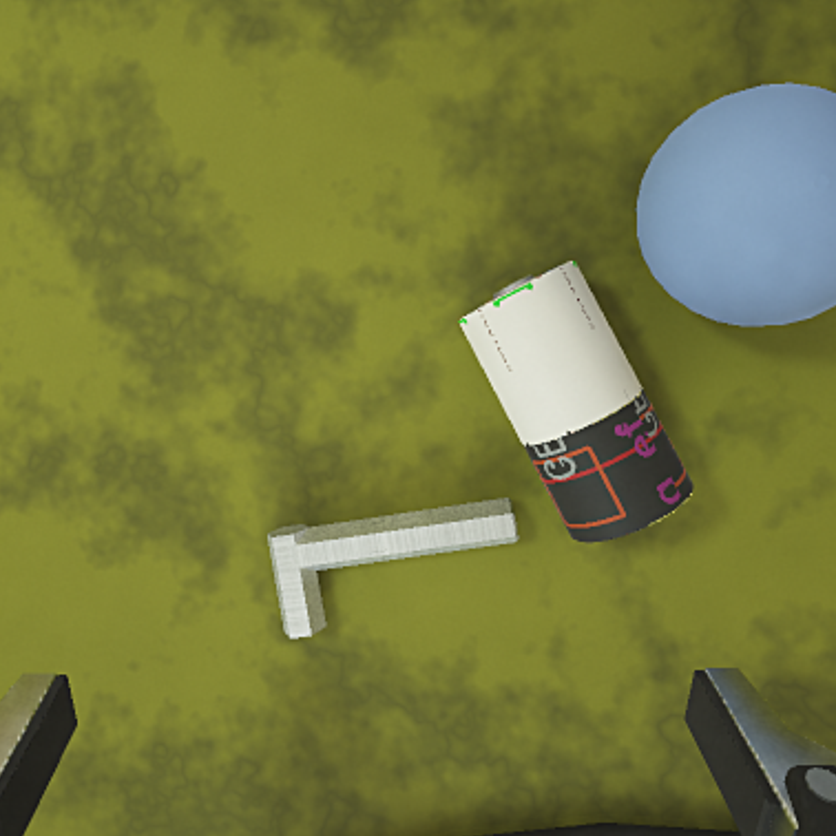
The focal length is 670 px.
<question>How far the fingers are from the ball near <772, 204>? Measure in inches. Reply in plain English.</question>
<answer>From the fingertips, the distance to the ball near <772, 204> comes to 3.9in.</answer>
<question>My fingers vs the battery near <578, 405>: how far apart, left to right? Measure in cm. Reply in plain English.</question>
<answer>Laterally, the battery near <578, 405> lies away from the gripper tips by 3.6cm right.</answer>
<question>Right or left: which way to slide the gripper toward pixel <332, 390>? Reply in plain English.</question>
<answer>Aligning the TCP with pixel <332, 390> requires a shift to the left.</answer>
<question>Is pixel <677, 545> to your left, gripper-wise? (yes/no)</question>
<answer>no</answer>
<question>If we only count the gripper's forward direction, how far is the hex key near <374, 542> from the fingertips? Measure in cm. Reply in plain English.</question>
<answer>The remaining forward travel before the fingers are even with the hex key near <374, 542> is 4.0cm.</answer>
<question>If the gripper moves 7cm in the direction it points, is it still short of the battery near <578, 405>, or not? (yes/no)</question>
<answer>no</answer>
